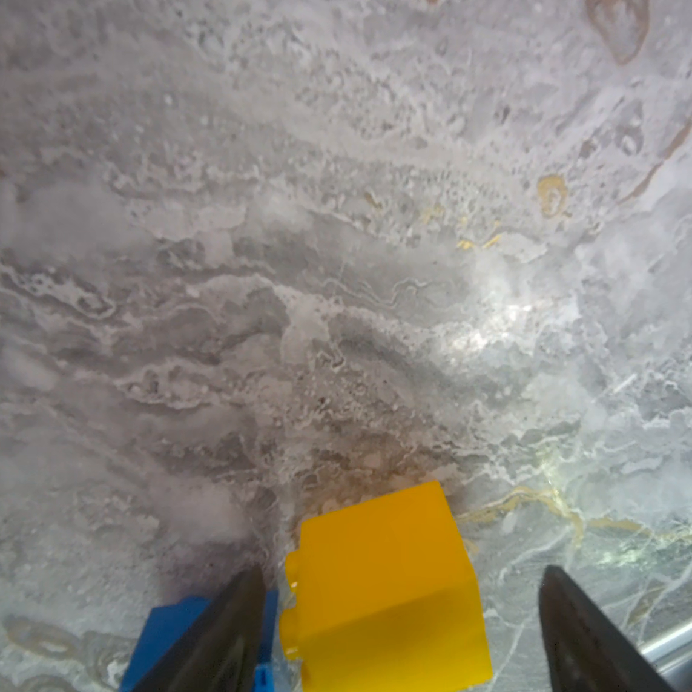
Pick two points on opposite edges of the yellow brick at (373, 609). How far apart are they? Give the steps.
True size ≈ 4.3 cm
Edges: (281, 643), (474, 572)
Apparent size = √((474 − 281)² + (643 − 572)²) = 206 px
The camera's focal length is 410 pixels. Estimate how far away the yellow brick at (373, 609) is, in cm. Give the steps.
Depth = focal length × true size ÷ apparent size = 410 × 4.3 ÷ 206 = 8.6 cm
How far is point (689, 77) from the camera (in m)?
0.09
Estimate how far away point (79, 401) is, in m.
0.09
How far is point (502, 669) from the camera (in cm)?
14.6
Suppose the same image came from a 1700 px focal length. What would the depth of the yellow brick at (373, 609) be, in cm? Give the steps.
Depth = focal length × true size ÷ apparent size = 1700 × 4.3 ÷ 206 = 35.5 cm
